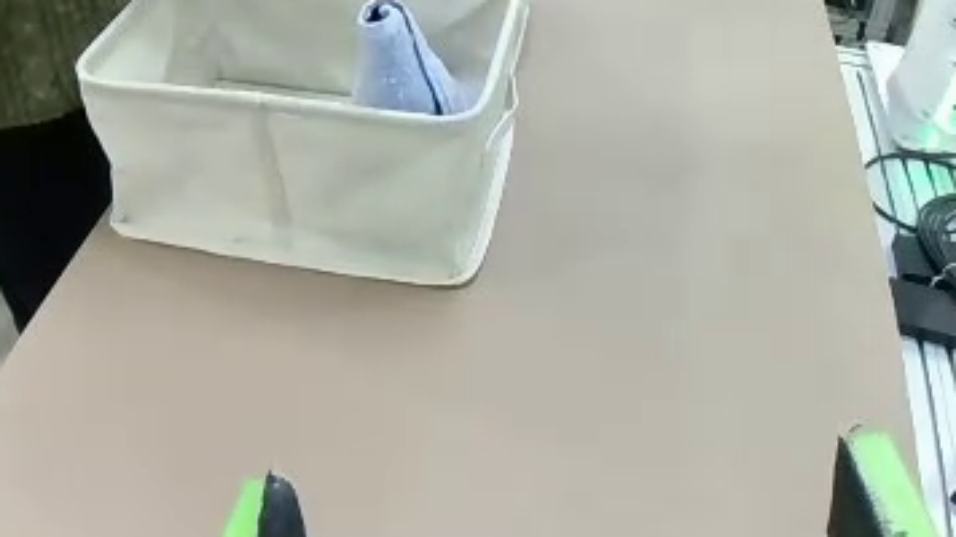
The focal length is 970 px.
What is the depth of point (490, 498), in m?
0.540
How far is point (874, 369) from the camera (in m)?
0.624
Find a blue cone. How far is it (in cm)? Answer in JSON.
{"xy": [396, 60], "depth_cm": 58.5}
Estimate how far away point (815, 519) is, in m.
0.532
